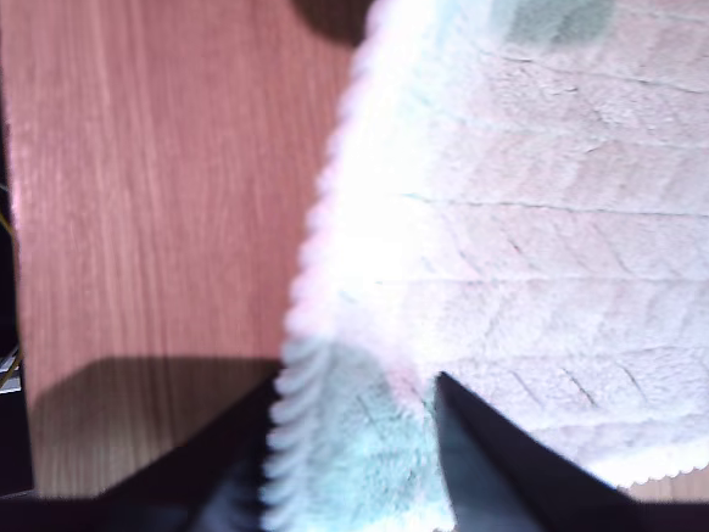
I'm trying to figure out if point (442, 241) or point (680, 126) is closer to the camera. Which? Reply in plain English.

Point (442, 241) is closest.

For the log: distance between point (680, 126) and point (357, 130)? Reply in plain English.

Straight line: 4.4 inches.

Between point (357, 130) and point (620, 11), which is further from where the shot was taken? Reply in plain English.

That's point (620, 11).

